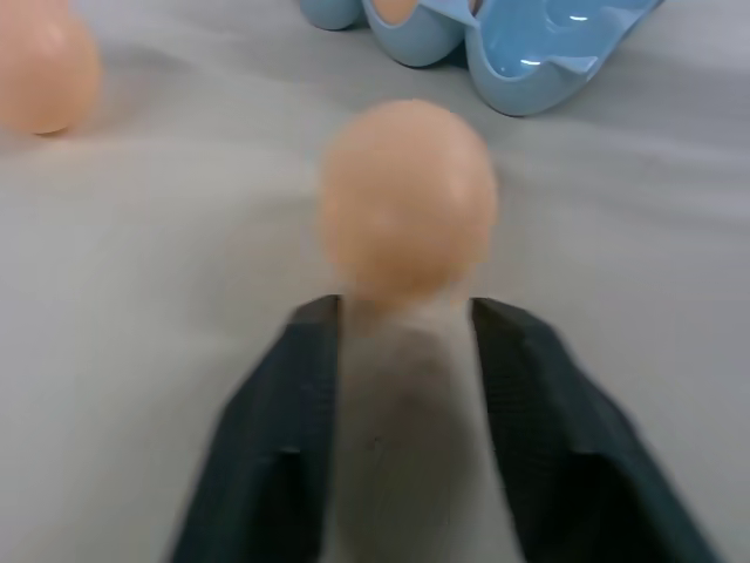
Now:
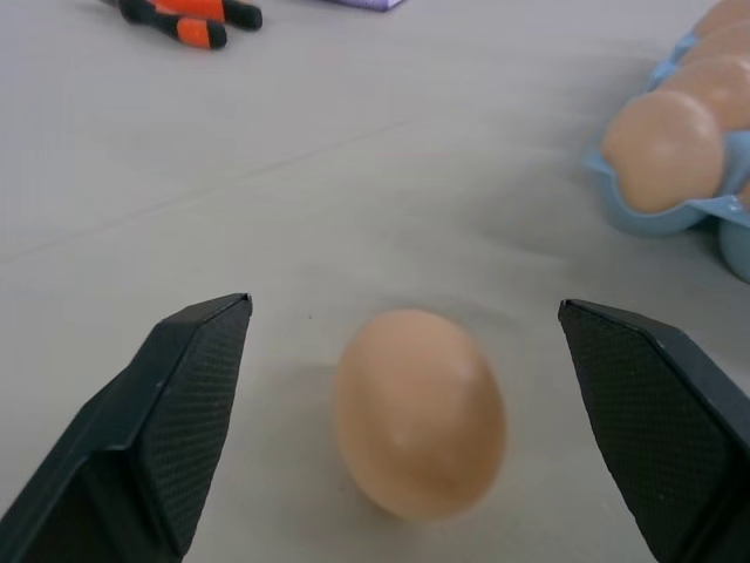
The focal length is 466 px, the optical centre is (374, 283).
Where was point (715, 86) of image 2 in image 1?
out of view
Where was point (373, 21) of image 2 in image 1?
out of view
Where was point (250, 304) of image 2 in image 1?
on the gripper
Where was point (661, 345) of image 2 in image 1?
on the gripper
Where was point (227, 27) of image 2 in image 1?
out of view
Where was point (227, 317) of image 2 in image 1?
on the gripper
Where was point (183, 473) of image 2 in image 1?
on the gripper
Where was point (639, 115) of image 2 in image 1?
out of view
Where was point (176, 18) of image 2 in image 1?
out of view
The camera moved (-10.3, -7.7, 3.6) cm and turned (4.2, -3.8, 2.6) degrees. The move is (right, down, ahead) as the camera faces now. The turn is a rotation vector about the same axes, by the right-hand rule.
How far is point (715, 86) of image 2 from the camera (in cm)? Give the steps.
In image 1: out of view, so can't triangulate
Depth ≈ 16.2 cm
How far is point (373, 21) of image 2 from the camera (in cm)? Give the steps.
In image 1: out of view, so can't triangulate
Depth ≈ 36.5 cm
